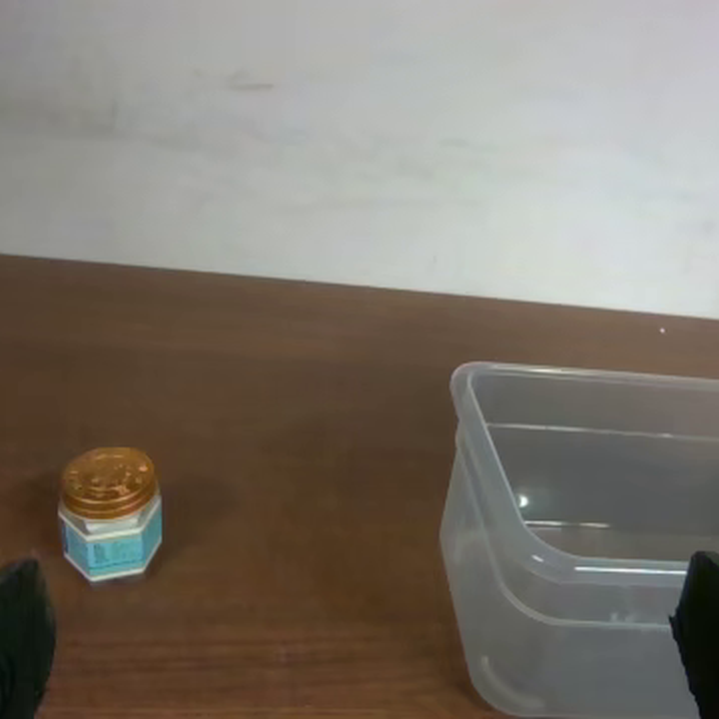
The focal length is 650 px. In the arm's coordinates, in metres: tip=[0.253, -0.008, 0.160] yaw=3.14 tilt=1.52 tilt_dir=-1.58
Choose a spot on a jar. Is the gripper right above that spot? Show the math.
Jar: at (110, 492)
Spot straight below the gripper: below the image
Offset right in the image ≈ -0.094 m
Offset up in the image ≈ 0.147 m
Image right, in the arm's axes = (cos(yaw), sin(yaw)) = (cos(3.14), sin(3.14)) = (-1.000, 0.002)
Image up, in the arm's axes = (-sin(yaw), cos(yaw)) = (-0.002, -1.000)
Move = offset right × image right + offset up × image up = -0.094 × (-1.000, 0.002) + 0.147 × (-0.002, -1.000) = (0.094, -0.147) m
New position = tip + move = (0.253, -0.008) + (0.094, -0.147) = (0.347, -0.155) m
Length of the move = √(0.094² + (-0.147)²) = 0.174 m
Lined up (within 0.02 m)? 0.174 ≥ 0.02, so no
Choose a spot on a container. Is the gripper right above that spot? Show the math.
Container: at (624, 470)
Spot straight below the gripper: below the image
Offset right in the image ≈ 0.157 m
Offset up in the image ≈ 0.209 m
Image right, in the arm's axes = (cos(yaw), sin(yaw)) = (cos(3.14), sin(3.14)) = (-1.000, 0.002)
Image up, in the arm's axes = (-sin(yaw), cos(yaw)) = (-0.002, -1.000)
Move = offset right × image right + offset up × image up = 0.157 × (-1.000, 0.002) + 0.209 × (-0.002, -1.000) = (-0.157, -0.209) m
New position = tip + move = (0.253, -0.008) + (-0.157, -0.209) = (0.096, -0.217) m
Length of the move = √((-0.157)² + (-0.209)²) = 0.261 m
Lined up (within 0.02 m)? 0.261 ≥ 0.02, so no
